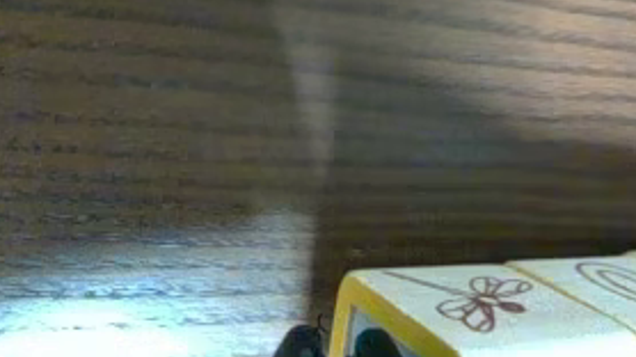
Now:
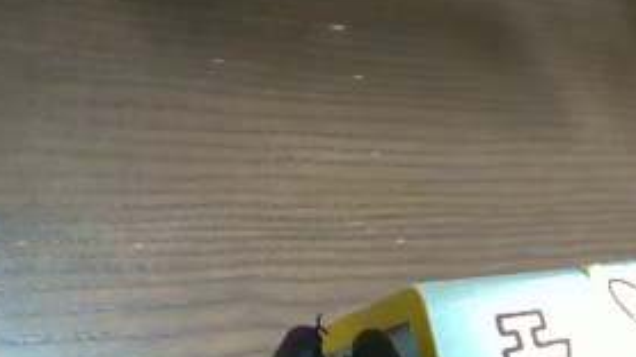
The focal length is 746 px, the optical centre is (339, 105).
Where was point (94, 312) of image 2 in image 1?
hidden
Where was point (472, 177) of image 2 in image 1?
out of view
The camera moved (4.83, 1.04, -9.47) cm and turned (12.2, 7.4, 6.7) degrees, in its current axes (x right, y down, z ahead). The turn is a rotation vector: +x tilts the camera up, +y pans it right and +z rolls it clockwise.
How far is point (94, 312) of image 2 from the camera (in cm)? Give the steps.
Match in image 1: hidden, so can't triangulate
Depth ≈ 20.2 cm
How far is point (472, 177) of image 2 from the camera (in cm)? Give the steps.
Match in image 1: out of view, so can't triangulate
Depth ≈ 27.6 cm
